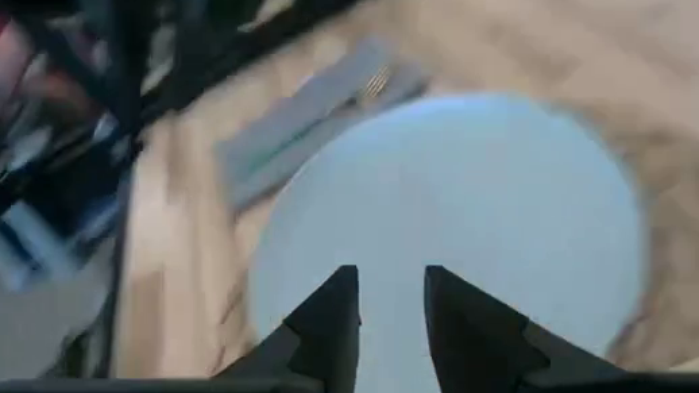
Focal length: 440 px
(1) depth of the spot at [609, 61]
Give it in centimetres. Use a full sentence.
Solution: Looking through the camera, the spot at [609, 61] is about 37.2 centimetres away.
(2) Quick one: depth of the spot at [628, 178], in centimetres? Use a full sentence.
Solution: The camera is separated from the spot at [628, 178] by 27.9 centimetres.
(3) Work out how far the spot at [647, 18] is from the camera's viewpoint. Give it in centimetres. Tell me briefly.
Solution: The spot at [647, 18] sits 38.5 centimetres from the camera.
(4) Check the photo: how much farther is the spot at [194, 106] than the spot at [628, 0], in centimetres? Use a full sentence.
Solution: From the viewpoint, the spot at [194, 106] is farther than the spot at [628, 0] by approximately 22.2 centimetres.
(5) Depth-wise, which is further back, the spot at [629, 196] or the spot at [648, 115]? Use a full sentence.
Solution: Of the spot at [629, 196] and the spot at [648, 115], the one farther from the camera is the spot at [648, 115].
